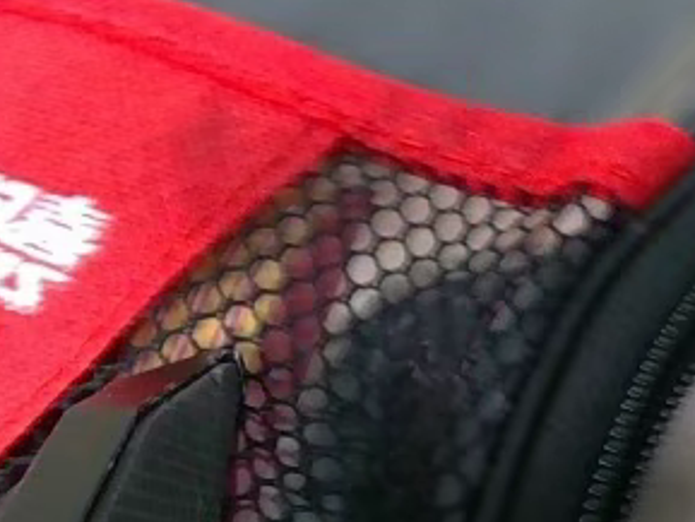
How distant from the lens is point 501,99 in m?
0.112

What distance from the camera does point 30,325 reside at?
0.368 ft

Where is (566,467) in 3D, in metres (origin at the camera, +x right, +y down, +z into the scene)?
(0.022, 0.021, 0.094)

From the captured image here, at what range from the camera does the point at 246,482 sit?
97 mm

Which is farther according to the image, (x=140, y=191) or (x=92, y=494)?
(x=140, y=191)

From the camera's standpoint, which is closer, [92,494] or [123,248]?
[92,494]

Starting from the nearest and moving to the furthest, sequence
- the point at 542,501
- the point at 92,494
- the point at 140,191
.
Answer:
the point at 92,494 → the point at 542,501 → the point at 140,191

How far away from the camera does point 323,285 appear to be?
0.354ft

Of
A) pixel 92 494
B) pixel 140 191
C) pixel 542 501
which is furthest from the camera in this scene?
pixel 140 191

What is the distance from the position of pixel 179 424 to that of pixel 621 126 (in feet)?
0.189

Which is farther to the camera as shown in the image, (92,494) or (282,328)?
(282,328)

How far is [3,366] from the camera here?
0.110 meters

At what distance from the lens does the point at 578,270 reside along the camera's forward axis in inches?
3.83

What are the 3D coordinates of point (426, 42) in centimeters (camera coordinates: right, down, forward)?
(1.0, -2.7, 11.8)

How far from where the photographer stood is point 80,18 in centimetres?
13.5

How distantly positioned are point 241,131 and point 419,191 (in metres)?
0.026

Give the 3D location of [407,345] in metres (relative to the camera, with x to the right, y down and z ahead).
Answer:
(0.007, 0.009, 0.102)

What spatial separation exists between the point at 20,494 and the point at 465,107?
6.6cm

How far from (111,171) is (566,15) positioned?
0.198 feet

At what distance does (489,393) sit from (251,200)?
0.039 m

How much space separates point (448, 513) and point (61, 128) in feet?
0.241

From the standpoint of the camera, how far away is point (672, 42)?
11.2cm

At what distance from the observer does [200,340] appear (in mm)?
107
